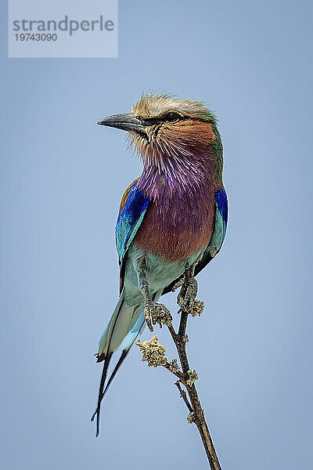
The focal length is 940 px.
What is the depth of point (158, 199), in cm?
86.3
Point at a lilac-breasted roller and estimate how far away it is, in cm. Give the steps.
Pixel: (164, 215)
Edges: (96, 434), (188, 100)
Apparent size = √((188 - 96)² + (434 - 100)²) = 346 px
Actual size ≈ 32.0 cm
Depth = focal length · actual size / apparent size = 940 · 32.0 / 346 = 86.9 cm
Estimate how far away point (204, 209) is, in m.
0.867
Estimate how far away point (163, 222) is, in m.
0.863
